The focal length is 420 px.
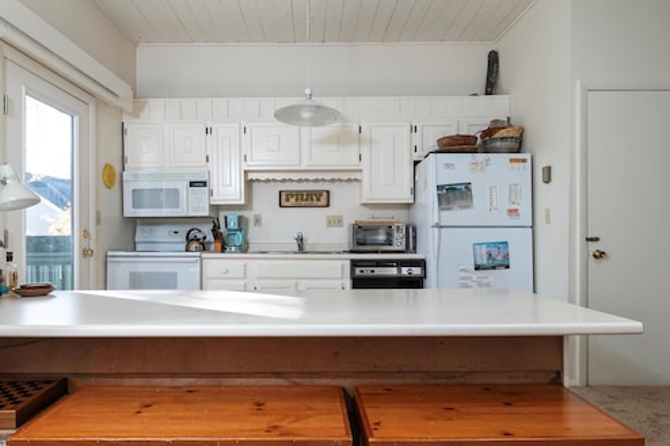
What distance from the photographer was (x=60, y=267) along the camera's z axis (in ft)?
8.86

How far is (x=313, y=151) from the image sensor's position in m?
3.69

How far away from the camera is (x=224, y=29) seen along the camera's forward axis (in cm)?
362

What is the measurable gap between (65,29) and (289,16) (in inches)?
65.8

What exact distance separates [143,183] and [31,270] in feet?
4.42

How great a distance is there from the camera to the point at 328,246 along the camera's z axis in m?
4.04

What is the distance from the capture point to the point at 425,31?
384cm

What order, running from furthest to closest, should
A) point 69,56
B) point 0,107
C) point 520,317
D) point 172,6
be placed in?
1. point 172,6
2. point 69,56
3. point 0,107
4. point 520,317

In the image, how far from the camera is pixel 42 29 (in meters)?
2.27

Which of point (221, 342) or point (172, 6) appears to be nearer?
point (221, 342)

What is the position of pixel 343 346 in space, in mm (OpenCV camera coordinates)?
(26, 421, 1429)

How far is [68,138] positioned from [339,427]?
2.80 meters

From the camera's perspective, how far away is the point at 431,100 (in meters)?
3.80

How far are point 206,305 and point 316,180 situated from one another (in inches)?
109

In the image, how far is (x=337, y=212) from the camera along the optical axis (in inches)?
159

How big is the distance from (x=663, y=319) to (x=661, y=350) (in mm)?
208

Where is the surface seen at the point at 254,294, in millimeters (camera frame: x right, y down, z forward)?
(-312, 275, 1579)

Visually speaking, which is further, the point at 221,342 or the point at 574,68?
the point at 574,68

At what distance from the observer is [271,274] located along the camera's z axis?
3.42 meters

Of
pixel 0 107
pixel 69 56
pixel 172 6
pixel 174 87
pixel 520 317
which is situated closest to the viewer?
pixel 520 317

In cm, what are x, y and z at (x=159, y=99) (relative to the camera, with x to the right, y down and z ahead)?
(-156, -109, 361)

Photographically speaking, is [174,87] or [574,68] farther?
[174,87]

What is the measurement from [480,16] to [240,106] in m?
2.15
